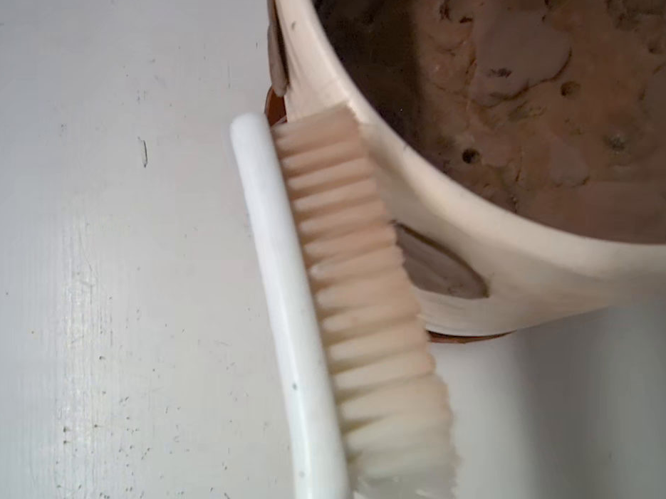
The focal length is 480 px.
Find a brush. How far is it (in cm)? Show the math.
Position in the image: (366, 401)
Edge pixels: (289, 431), (450, 416)
Size in pixels = sqrt((450 - 289)^2 + (431 - 416)^2) = 162 px
Physical size: about 2.9 cm
Depth = focal length * physical size / size in pixels = 480 * 2.9 / 162 = 8.6 cm
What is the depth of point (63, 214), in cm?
29.8
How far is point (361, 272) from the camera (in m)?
0.09
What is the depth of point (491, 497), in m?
0.28
